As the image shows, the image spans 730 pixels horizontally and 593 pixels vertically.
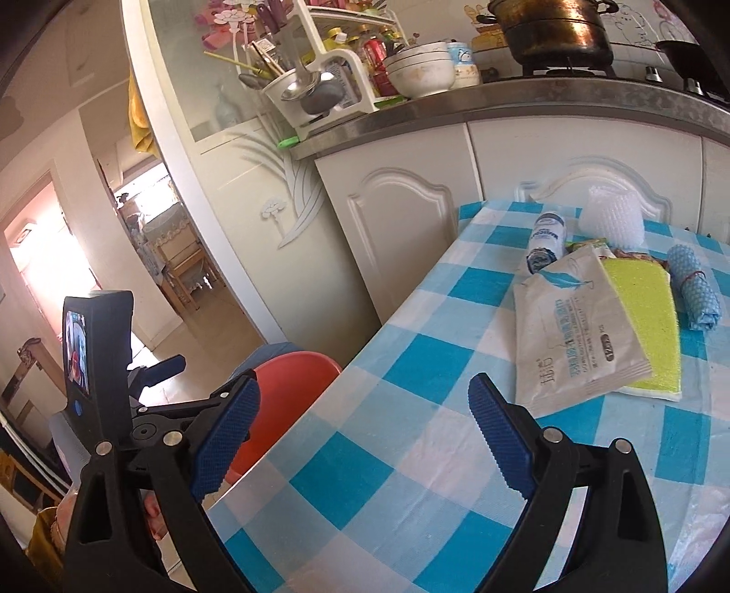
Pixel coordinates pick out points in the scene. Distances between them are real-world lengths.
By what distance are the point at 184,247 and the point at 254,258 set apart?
1.927 metres

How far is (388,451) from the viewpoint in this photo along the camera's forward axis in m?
0.170

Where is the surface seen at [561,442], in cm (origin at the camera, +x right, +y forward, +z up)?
(5.9, 6.2, -4.2)

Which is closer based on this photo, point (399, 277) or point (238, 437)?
point (238, 437)

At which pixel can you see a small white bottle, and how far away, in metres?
(545, 241), 0.231 metres

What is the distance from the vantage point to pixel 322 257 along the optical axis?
822mm

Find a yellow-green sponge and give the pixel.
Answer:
[647, 310]

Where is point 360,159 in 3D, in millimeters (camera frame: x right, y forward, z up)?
(-14, 552, 308)

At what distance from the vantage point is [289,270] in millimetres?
751

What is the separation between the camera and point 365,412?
0.202m

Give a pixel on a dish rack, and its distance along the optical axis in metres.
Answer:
[319, 63], 0.414 metres

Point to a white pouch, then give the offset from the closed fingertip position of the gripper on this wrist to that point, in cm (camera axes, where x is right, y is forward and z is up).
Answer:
[570,332], offset (14.1, 3.0, 1.5)

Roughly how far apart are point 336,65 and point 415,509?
2.190ft

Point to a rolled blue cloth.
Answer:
[693, 287]

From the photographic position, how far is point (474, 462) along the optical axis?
0.472 ft

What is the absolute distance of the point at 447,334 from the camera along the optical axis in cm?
23.7

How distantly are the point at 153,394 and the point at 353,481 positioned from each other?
6.454 feet

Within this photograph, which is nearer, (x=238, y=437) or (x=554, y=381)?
(x=238, y=437)

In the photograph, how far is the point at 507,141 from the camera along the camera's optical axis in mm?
347

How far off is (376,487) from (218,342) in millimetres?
1784

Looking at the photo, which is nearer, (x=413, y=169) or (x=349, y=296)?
(x=413, y=169)

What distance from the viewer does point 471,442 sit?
0.511 feet

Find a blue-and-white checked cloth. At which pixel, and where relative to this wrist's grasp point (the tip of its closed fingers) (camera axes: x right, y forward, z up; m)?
[410, 410], offset (0.030, 0.062, -0.042)
